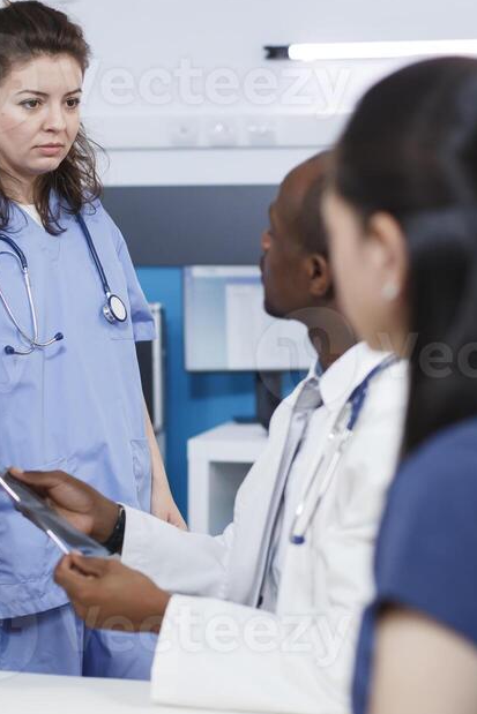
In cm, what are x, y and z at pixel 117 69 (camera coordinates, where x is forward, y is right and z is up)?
(296, -32, 76)

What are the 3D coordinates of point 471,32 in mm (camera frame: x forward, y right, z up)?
(2876, 589, 820)

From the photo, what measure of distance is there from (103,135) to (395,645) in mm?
2595

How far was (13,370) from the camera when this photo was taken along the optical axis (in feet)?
5.05

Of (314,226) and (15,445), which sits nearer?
(314,226)

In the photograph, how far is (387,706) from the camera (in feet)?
1.67

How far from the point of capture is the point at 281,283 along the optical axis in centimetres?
121

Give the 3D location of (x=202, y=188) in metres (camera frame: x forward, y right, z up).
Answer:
(2.94, -0.09, 0.44)

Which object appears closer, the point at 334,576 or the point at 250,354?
the point at 334,576

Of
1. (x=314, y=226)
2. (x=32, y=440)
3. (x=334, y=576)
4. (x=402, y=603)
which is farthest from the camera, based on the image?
(x=32, y=440)

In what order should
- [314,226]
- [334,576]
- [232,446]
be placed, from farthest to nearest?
1. [232,446]
2. [314,226]
3. [334,576]

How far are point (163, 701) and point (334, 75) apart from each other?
2228mm

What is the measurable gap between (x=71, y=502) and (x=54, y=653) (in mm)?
365

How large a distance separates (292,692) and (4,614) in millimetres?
695

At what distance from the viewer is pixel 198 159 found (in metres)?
2.97

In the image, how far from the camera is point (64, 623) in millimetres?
1538

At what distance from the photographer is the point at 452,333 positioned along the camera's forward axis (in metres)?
0.55

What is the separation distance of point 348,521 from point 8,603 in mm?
696

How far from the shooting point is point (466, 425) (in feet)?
1.80

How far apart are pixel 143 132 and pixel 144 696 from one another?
2.15 m

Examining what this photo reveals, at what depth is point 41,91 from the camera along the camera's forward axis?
1.58 metres

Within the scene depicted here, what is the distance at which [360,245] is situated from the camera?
604 mm

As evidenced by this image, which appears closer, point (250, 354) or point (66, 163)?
point (66, 163)
